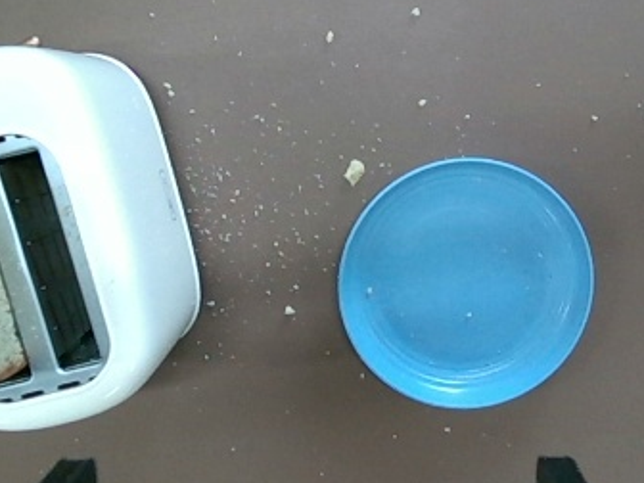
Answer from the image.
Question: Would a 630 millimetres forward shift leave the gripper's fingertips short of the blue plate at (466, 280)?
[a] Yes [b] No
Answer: [b] No

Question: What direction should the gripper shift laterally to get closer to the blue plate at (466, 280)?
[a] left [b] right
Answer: [b] right

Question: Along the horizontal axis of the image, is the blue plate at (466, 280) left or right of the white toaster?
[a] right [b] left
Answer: [a] right

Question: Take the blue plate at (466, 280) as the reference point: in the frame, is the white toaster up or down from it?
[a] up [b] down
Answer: [a] up

